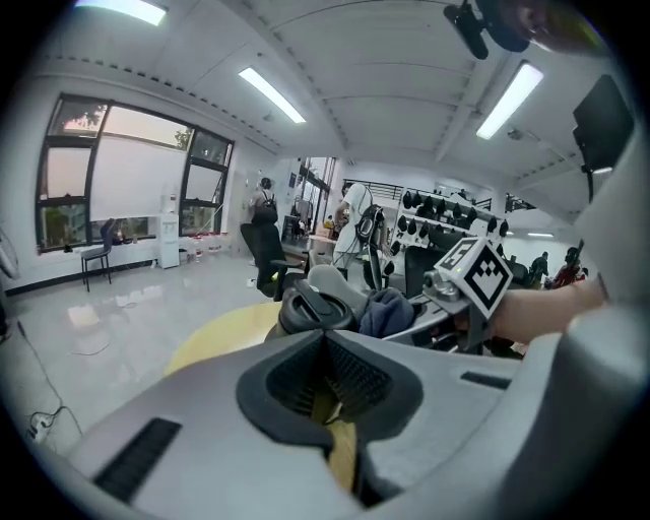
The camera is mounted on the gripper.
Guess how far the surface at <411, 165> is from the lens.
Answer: 2.73 m
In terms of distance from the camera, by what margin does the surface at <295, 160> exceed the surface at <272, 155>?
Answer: 0.88 m
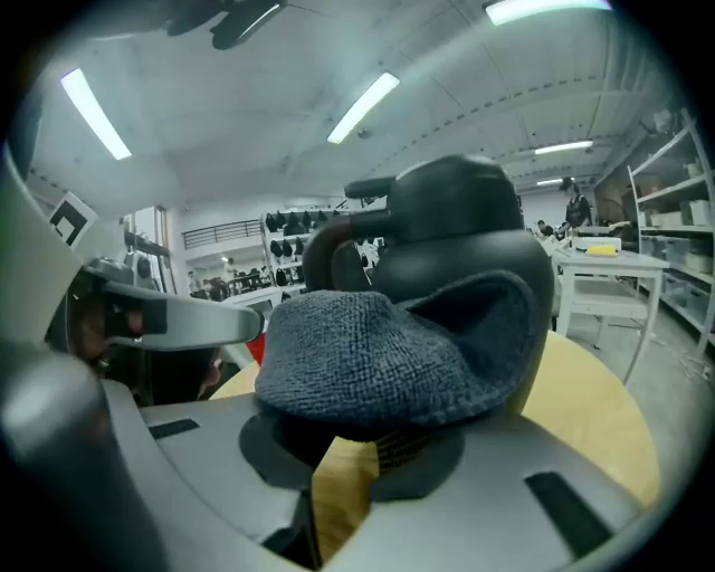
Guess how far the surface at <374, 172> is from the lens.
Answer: 3.64 m
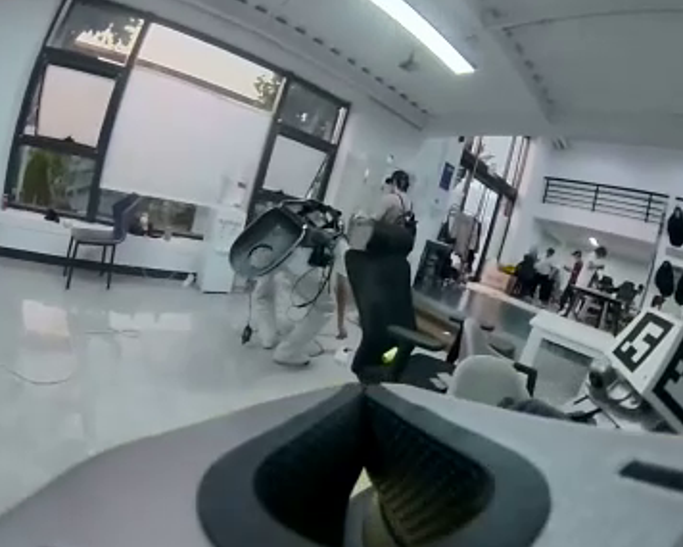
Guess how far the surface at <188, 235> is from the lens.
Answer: 3.14 m
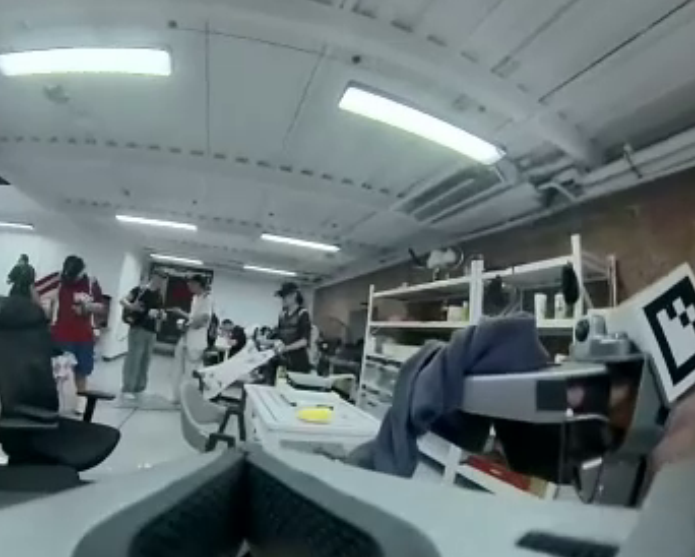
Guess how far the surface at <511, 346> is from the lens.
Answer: 0.19 m
